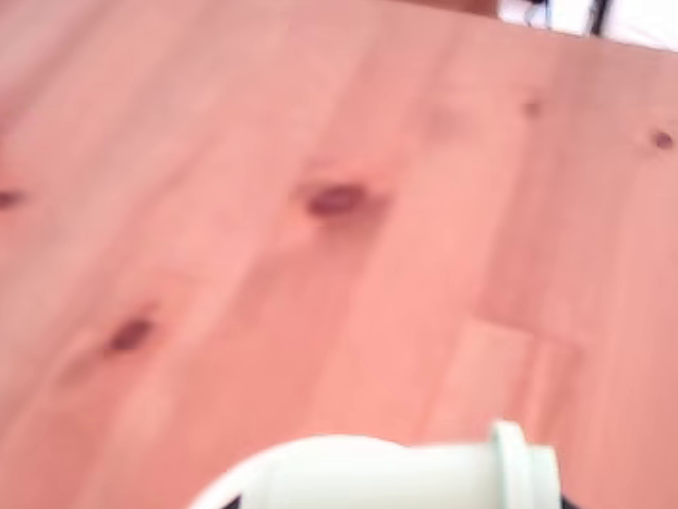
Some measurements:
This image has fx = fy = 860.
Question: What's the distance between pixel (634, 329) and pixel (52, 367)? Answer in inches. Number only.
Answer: 9

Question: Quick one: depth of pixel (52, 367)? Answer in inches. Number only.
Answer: 13

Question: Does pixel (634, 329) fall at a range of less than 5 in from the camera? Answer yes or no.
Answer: No.

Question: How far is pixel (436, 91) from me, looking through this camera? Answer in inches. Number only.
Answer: 17

